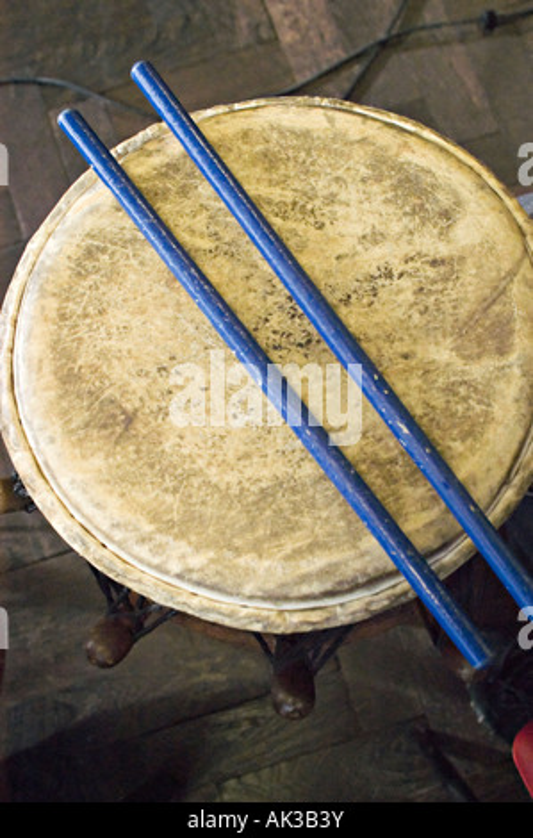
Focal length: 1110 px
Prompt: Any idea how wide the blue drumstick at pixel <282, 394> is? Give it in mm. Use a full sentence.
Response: Measured across, the blue drumstick at pixel <282, 394> comes to 13 mm.

